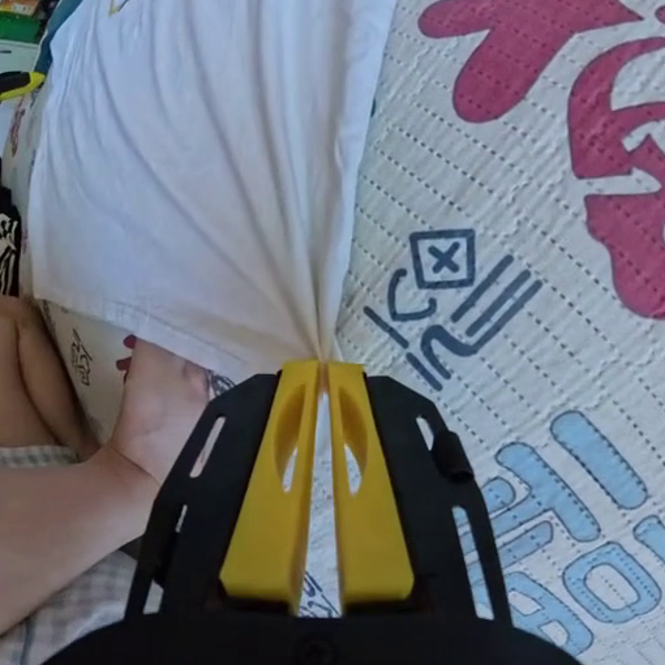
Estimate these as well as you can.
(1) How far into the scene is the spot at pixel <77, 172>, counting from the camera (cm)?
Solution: ~30.2 centimetres.
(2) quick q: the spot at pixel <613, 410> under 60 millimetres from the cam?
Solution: No.
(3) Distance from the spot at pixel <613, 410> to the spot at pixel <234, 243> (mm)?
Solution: ~196 millimetres.
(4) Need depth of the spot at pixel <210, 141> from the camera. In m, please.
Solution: ~0.195 metres.
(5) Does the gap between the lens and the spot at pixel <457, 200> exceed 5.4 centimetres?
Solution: Yes.
